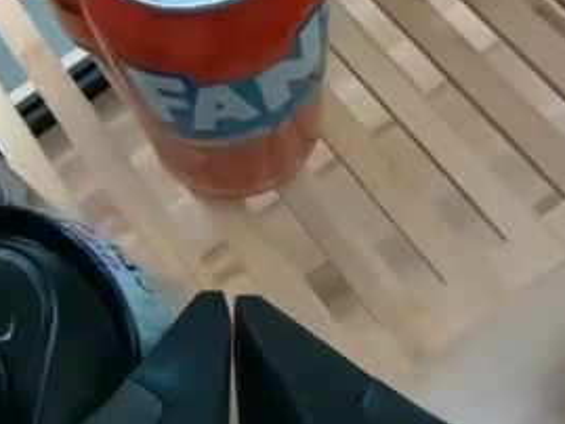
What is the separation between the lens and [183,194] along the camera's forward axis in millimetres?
260

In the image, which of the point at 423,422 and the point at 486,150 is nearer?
the point at 423,422

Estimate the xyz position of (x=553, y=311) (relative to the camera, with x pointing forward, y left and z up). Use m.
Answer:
(0.415, -0.150, -0.056)

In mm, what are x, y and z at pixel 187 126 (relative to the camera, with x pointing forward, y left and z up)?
(190, 27, 24)

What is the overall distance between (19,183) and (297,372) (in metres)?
0.151

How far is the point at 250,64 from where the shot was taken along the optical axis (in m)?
0.161

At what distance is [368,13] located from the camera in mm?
287

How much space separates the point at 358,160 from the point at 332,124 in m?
0.017

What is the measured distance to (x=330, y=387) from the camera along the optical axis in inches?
2.93

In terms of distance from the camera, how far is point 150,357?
0.258ft

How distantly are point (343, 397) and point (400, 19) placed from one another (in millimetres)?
234

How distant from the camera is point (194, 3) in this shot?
14.5cm

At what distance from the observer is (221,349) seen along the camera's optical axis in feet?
0.274

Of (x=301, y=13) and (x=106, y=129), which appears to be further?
(x=106, y=129)

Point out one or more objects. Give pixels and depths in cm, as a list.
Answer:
- shelf (498, 135): 27.0 cm

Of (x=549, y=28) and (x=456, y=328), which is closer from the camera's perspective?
(x=456, y=328)

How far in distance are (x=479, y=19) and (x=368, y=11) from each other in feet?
0.141

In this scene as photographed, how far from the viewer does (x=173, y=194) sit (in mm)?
260
